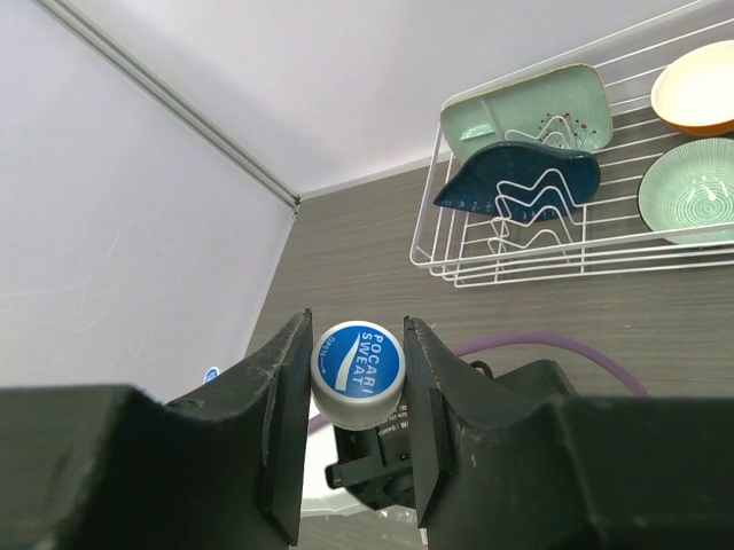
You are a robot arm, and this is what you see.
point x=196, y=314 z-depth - 90.7 cm
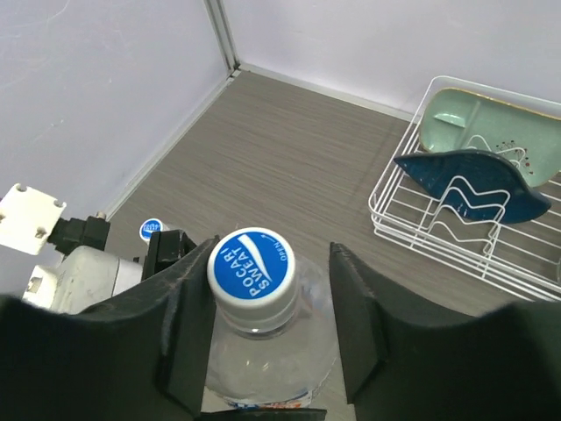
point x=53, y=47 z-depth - 53.6 cm
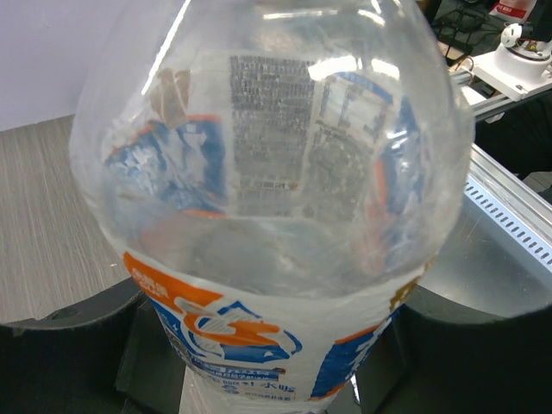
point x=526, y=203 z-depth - 59.1 cm
